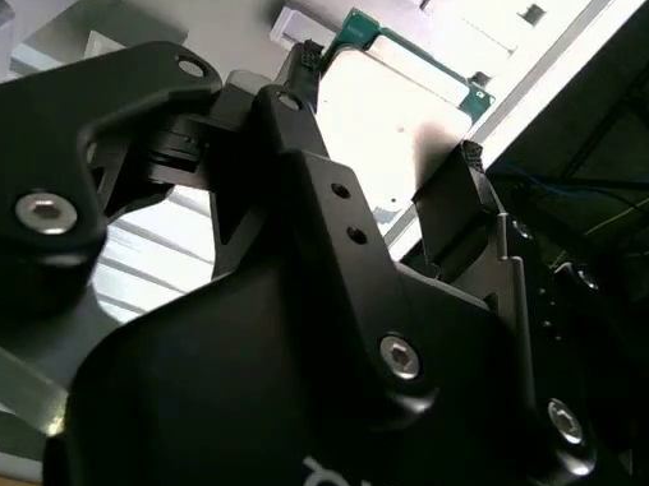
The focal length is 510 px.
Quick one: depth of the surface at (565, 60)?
Its depth is about 25.6 centimeters.
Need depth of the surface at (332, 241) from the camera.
Around 8.1 centimeters.
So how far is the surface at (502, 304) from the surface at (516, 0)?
Straight line: 19.8 centimeters.
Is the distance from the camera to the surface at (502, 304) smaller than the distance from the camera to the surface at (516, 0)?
Yes.
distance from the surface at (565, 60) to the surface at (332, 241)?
~23.5 centimeters
